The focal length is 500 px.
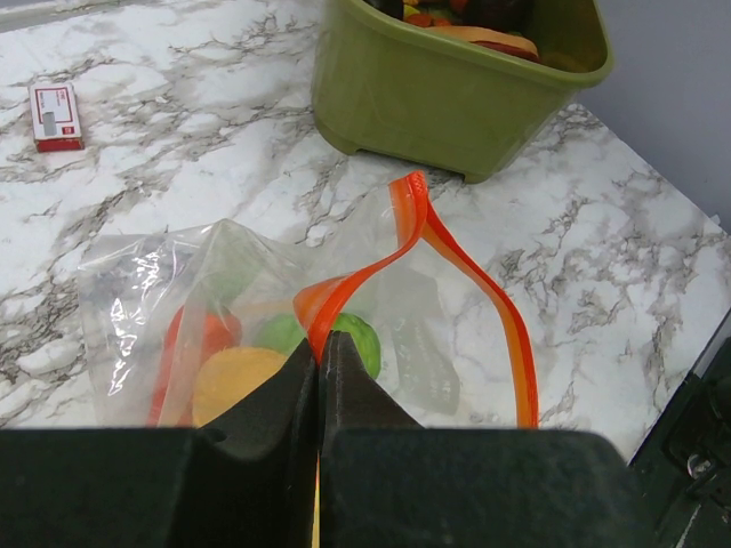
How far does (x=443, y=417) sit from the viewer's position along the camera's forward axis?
41.7cm

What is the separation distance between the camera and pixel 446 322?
46.6cm

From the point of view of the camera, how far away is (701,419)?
1.593 feet

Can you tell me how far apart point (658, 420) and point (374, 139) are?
0.393 m

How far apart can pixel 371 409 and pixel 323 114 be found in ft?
1.526

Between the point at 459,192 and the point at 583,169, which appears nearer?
the point at 459,192

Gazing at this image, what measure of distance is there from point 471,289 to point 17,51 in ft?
1.660

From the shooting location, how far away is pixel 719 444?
18.66 inches

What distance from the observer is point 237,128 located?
0.509m

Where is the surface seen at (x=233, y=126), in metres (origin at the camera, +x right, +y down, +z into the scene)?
(-0.137, -0.153, 0.509)

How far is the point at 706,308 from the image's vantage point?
0.580 m

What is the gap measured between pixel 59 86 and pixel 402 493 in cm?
54.5

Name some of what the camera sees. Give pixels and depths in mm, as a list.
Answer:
- zip-top bag (146, 285): 397 mm

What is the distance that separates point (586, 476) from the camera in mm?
32

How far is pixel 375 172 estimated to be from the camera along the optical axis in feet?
1.750

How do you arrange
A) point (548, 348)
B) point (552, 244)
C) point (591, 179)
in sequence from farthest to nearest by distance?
point (591, 179), point (552, 244), point (548, 348)

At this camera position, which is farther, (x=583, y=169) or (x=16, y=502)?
(x=583, y=169)

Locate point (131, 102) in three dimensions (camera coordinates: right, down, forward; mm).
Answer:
(-233, -172, 485)
